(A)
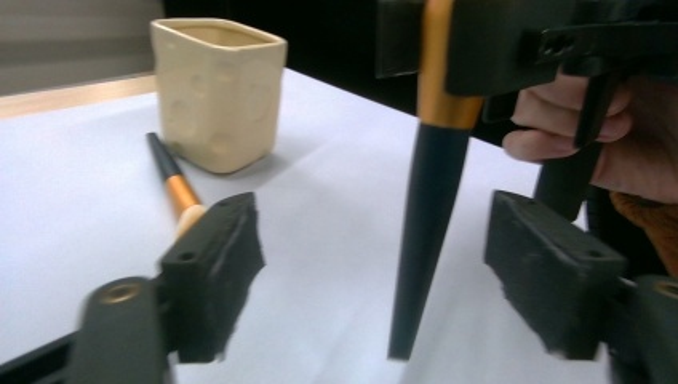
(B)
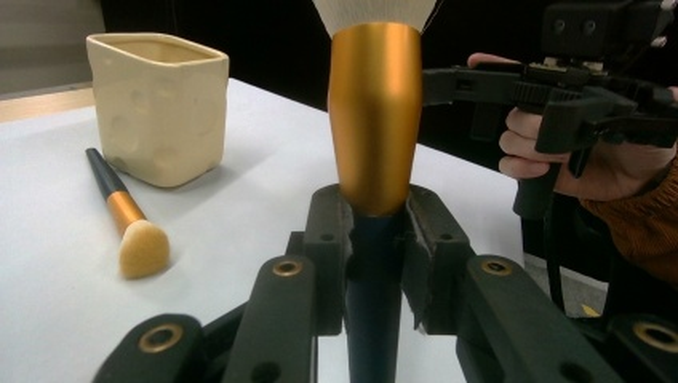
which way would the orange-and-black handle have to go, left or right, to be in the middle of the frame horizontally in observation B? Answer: right
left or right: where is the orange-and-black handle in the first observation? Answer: right
